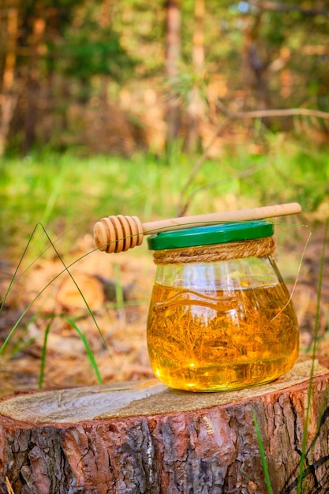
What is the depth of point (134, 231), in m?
0.587
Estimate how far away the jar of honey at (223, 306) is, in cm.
58.6
